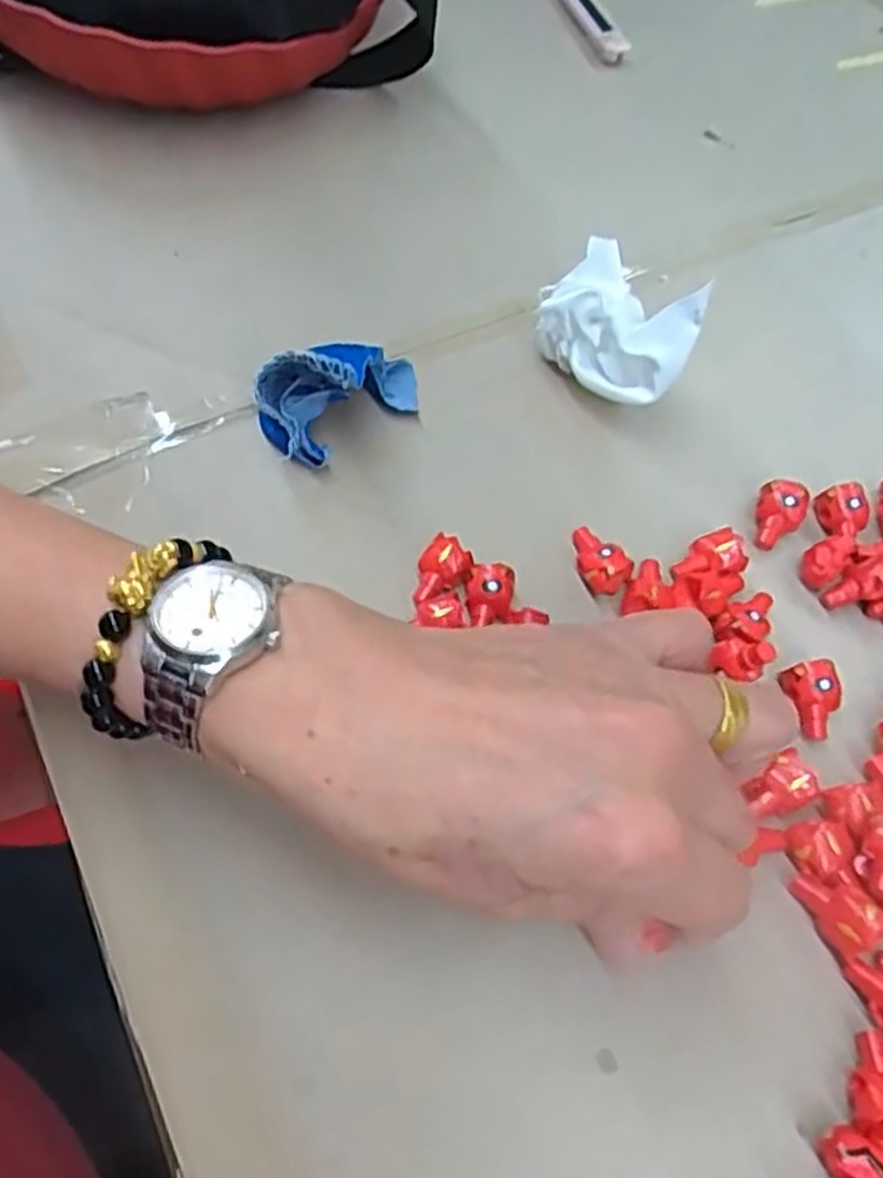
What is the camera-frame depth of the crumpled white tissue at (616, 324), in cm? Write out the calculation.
Edge pixels: (542, 291), (690, 356)
Physical size across the line of sight ≈ 6.2 cm
Apparent size = √((690 − 542)² + (356 − 291)²) = 162 px
Focal length ≈ 870 px
Depth = focal length × physical size / apparent size = 870 × 6.2 / 162 = 33.3 cm
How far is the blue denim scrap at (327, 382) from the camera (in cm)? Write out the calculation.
Edge pixels: (254, 403), (418, 403)
Physical size across the line of sight ≈ 6.1 cm
Apparent size = 418 − 254 = 164 px
Depth = focal length × physical size / apparent size = 870 × 6.1 / 164 = 32.4 cm
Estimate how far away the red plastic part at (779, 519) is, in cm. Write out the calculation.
Edge pixels: (772, 480), (772, 548)
Physical size across the line of sight ≈ 2.5 cm
Apparent size = 548 − 480 = 68 px
Depth = focal length × physical size / apparent size = 870 × 2.5 / 68 = 32.0 cm
